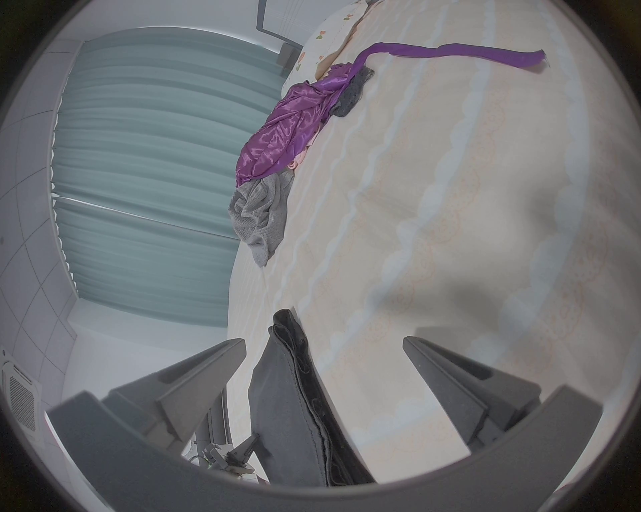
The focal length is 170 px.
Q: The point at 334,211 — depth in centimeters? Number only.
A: 19.5
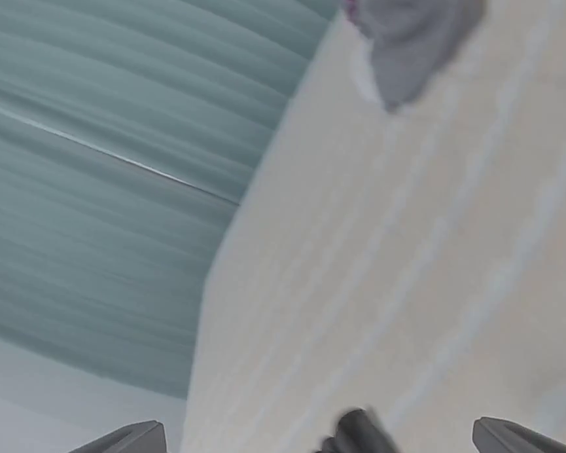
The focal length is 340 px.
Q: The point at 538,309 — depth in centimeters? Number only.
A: 14.6
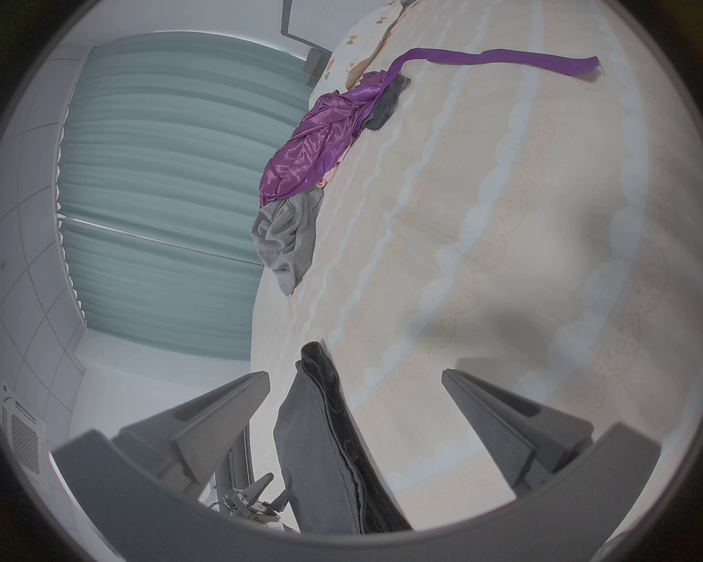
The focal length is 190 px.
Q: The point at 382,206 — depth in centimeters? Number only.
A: 18.3
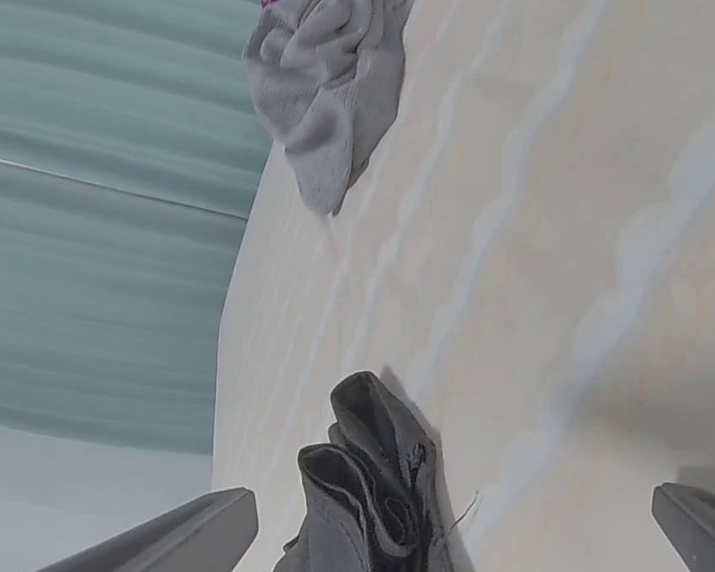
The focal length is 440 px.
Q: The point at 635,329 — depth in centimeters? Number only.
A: 10.1
